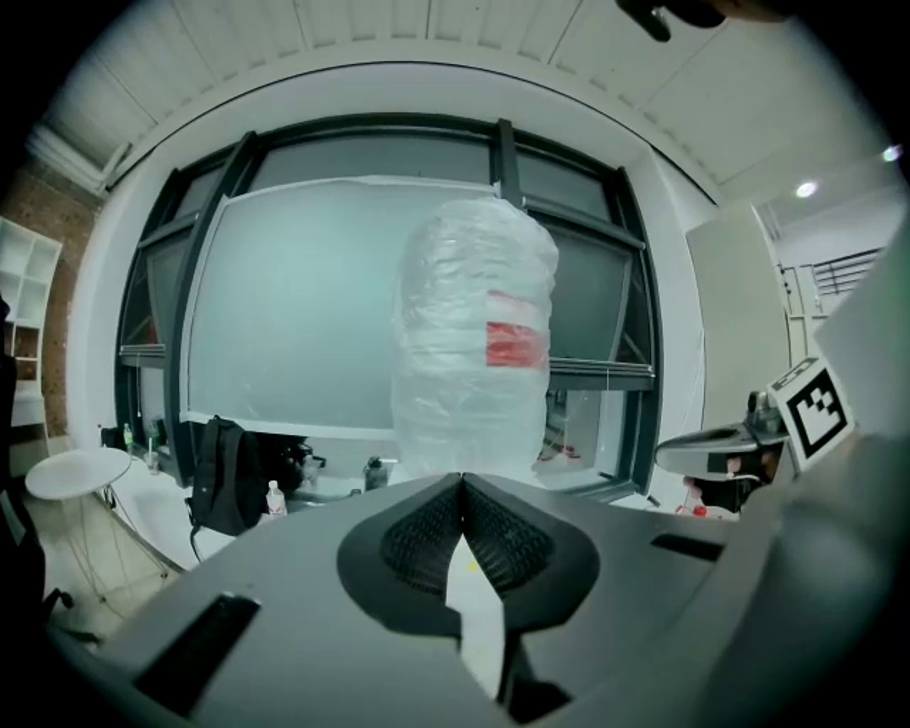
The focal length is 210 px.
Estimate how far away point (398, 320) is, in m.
0.309
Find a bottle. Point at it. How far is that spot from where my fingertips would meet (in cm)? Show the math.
Where the fingertips would meet: pixel (471, 463), depth ≈ 11.0 cm
Bottle: pixel (472, 343), depth ≈ 25.8 cm
Forward = object depth - fingertip depth = 25.8 - 11.0 = 14.8 cm
Right of the fingertips ≈ 1.1 cm
Down from the fingertips ≈ -8.0 cm
Total distance = √(forward² + right² + down²) = √(14.8² + 1.1² + (-8.0)²) = 16.9 cm
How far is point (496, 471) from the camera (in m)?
0.251
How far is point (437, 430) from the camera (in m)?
0.260
